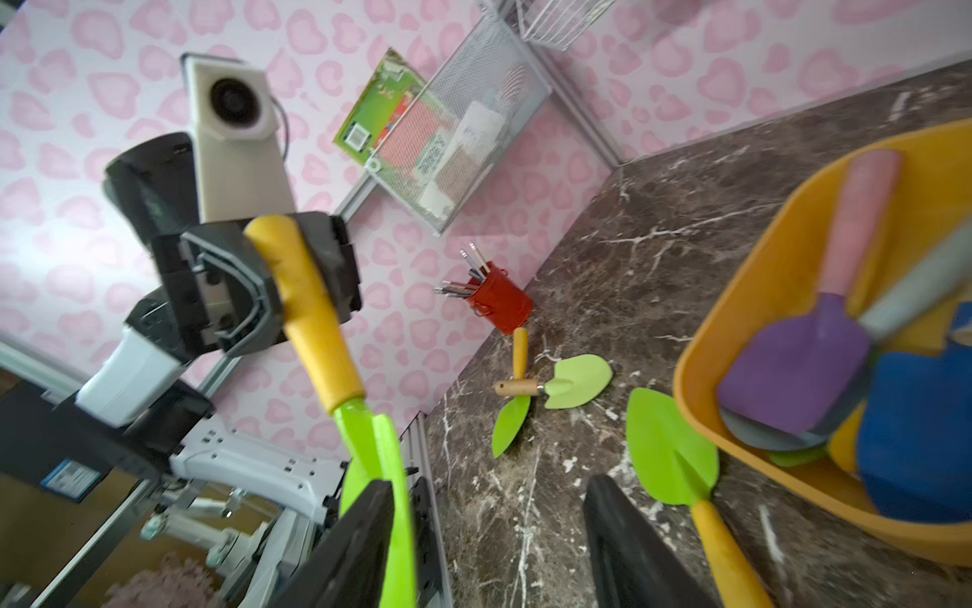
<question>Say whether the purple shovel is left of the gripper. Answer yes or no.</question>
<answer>No</answer>
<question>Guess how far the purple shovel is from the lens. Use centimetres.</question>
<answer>About 23.7 centimeters</answer>
